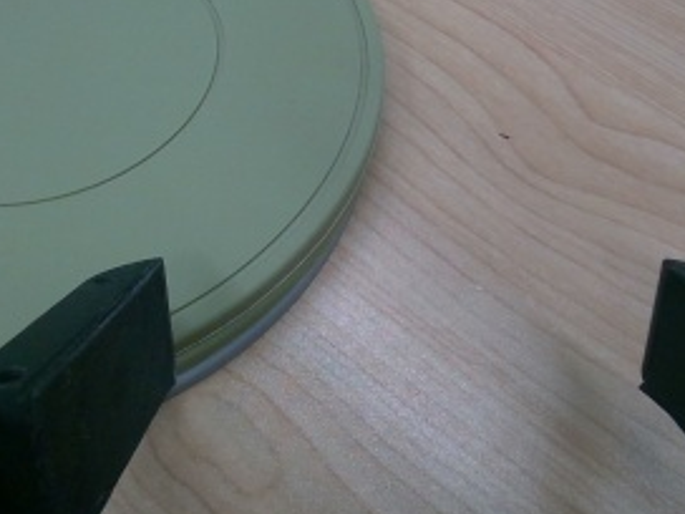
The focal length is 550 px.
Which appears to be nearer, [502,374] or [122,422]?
[122,422]

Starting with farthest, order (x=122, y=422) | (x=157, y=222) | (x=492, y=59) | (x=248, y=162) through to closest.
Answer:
(x=492, y=59), (x=248, y=162), (x=157, y=222), (x=122, y=422)

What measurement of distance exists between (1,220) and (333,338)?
66mm

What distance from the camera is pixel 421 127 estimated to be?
0.466 ft

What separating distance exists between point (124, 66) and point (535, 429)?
114 millimetres

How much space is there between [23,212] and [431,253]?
0.083 meters

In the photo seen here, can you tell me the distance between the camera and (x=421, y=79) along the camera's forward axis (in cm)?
14.9

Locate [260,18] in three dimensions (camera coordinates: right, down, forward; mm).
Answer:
(-20, -60, 137)

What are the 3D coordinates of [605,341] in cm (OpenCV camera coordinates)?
(5.7, 1.8, 11.6)

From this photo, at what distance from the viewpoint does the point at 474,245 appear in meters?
0.127

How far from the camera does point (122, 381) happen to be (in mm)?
73

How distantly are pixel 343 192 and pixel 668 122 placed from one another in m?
0.093

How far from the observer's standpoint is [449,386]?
0.113 meters

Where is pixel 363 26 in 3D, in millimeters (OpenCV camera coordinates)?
(5, -55, 129)

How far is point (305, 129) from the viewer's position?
12.4 cm

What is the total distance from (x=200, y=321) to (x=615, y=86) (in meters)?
0.126

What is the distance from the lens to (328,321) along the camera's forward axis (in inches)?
4.68

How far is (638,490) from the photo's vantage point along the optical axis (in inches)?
4.07

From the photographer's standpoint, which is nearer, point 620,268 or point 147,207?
point 147,207

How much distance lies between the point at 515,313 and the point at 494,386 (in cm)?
1.7

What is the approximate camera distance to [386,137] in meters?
0.140

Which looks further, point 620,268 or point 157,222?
point 620,268

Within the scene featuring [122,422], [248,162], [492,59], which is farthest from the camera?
[492,59]
